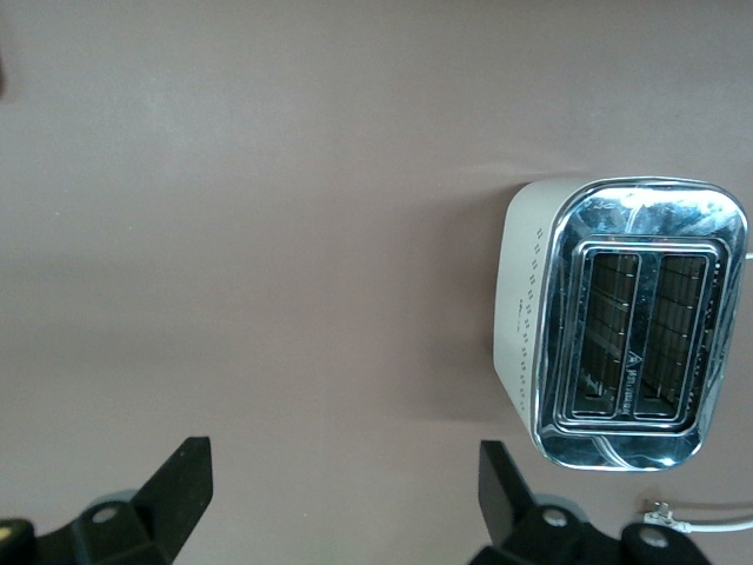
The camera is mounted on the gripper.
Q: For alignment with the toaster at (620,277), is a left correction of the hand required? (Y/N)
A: N
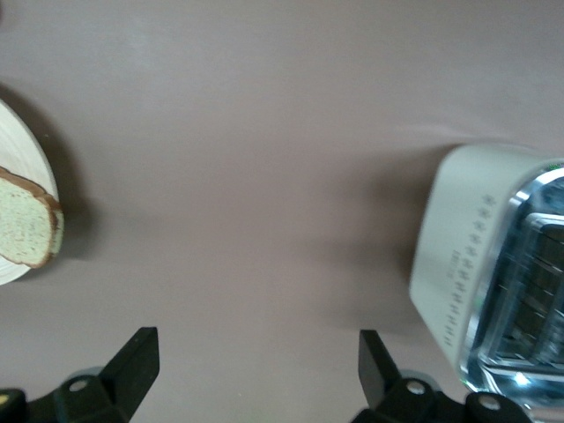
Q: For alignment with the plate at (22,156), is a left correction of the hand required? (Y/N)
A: Y
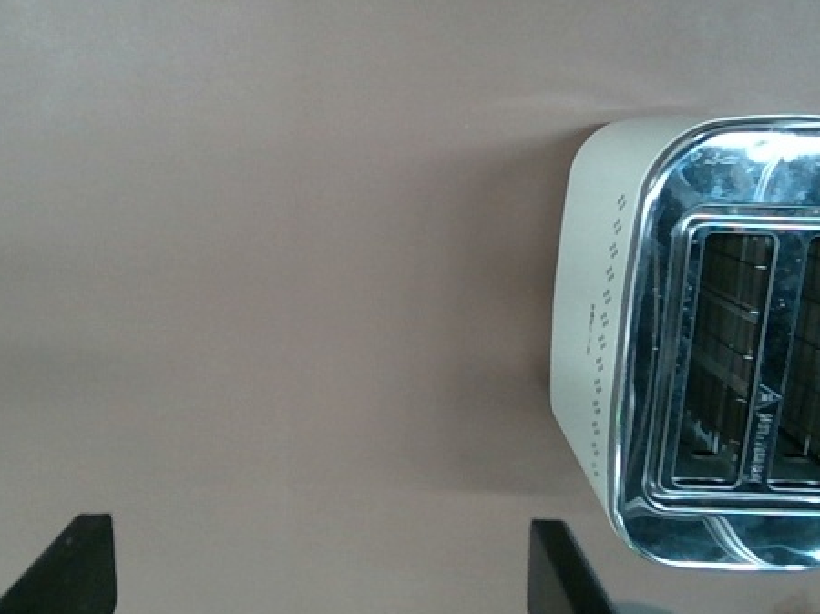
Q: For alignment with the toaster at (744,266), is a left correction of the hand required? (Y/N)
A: N
